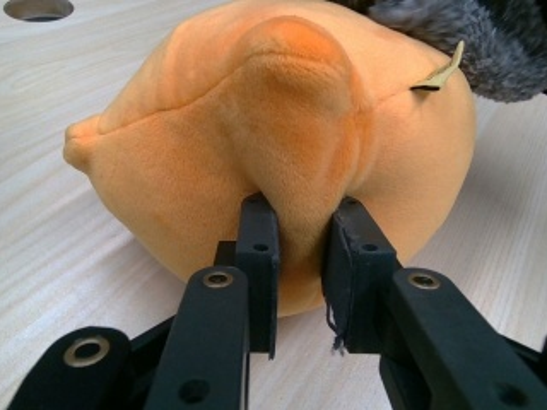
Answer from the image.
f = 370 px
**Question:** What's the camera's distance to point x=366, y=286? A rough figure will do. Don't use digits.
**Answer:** Seven centimetres.

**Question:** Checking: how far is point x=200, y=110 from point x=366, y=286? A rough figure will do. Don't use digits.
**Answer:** Six centimetres.

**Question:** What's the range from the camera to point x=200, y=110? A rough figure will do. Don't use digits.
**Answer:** Nine centimetres.

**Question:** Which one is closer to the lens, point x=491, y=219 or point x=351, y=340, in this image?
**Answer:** Point x=351, y=340.

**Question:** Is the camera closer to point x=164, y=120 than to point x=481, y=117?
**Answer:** Yes.

